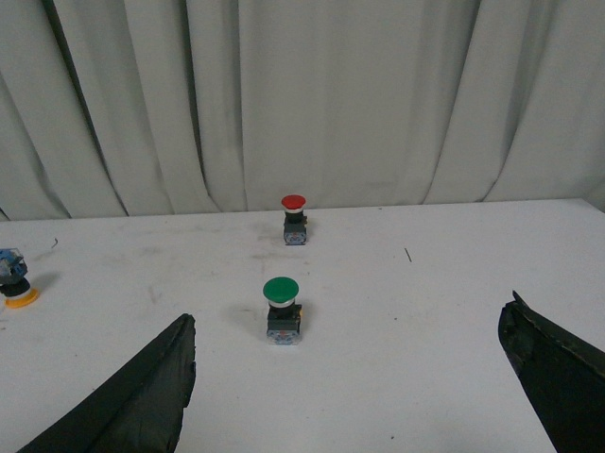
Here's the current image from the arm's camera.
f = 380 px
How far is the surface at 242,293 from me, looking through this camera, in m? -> 0.51 m
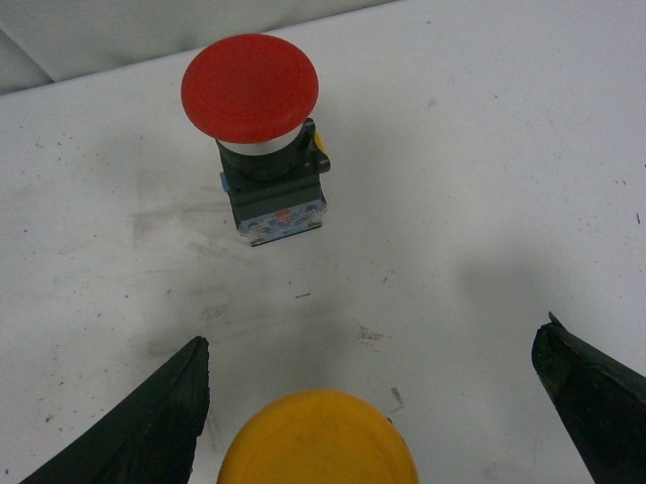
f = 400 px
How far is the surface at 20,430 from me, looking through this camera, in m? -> 0.15 m
